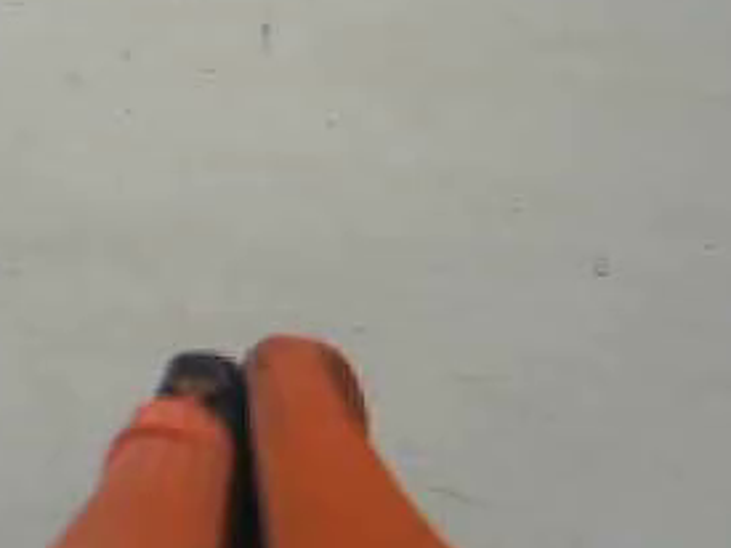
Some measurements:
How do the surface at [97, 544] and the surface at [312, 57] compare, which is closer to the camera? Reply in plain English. It looks like the surface at [97, 544] is nearer.
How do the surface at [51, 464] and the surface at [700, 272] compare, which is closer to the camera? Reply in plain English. It looks like the surface at [51, 464] is nearer.
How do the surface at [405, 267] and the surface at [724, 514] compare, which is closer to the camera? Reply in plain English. It looks like the surface at [724, 514] is nearer.
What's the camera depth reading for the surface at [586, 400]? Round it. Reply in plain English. Roughly 38 centimetres.
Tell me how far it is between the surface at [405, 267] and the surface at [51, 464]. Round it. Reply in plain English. They're about 13 centimetres apart.
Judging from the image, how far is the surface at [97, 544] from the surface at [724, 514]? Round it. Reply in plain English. roughly 29 centimetres
